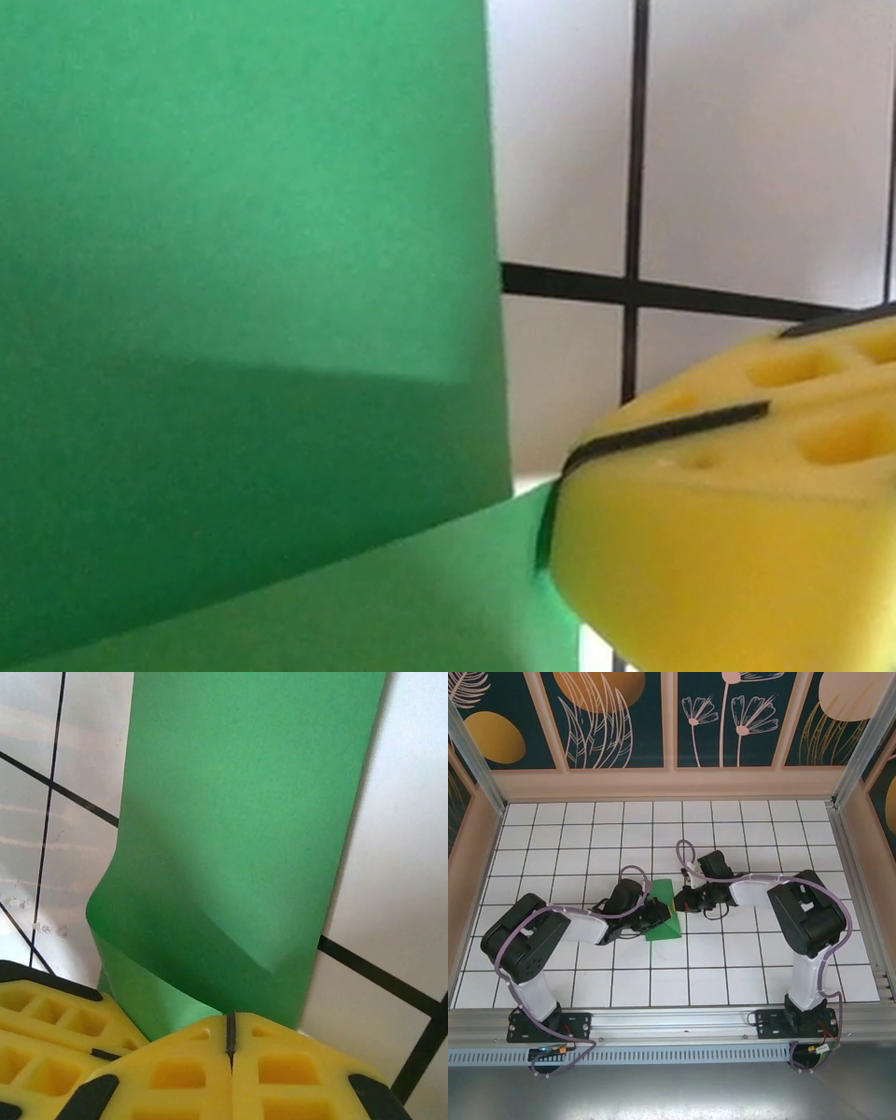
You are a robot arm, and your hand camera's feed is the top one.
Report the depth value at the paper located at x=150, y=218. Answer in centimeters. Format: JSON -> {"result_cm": 8.6}
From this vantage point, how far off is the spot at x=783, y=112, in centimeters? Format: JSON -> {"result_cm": 16.9}
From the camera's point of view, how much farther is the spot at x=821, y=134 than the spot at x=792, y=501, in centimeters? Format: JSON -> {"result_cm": 10.3}
